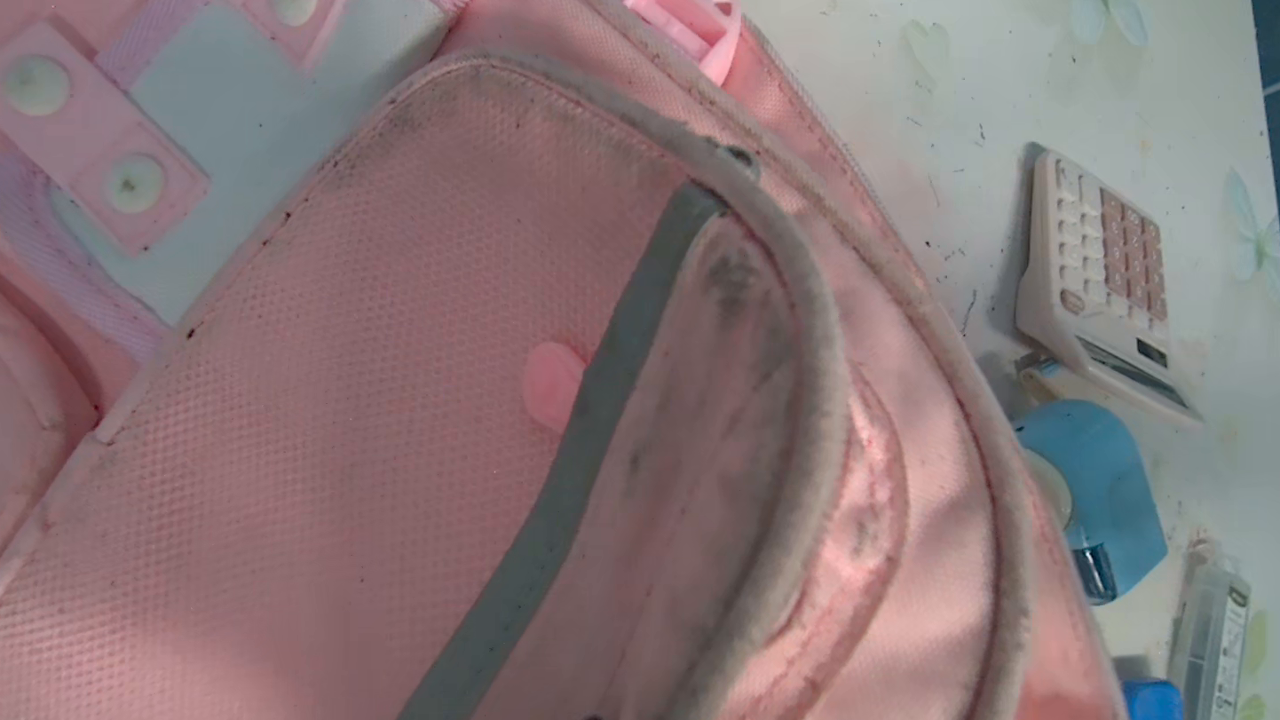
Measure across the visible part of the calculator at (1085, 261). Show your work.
Real size ≈ 14.4 cm
Edges: (1063, 155), (1114, 394)
Apparent size = √((1114 - 1063)² + (394 - 155)²) = 244 px
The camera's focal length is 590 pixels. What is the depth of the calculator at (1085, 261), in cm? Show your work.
Distance = focal length × real size / apparent size = 590 × 14.4 / 244 = 34.8 cm
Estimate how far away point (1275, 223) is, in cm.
49.5
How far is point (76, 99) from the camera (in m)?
0.16
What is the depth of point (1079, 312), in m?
0.34
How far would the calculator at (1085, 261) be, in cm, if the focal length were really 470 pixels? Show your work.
Distance = focal length × real size / apparent size = 470 × 14.4 / 244 = 27.7 cm
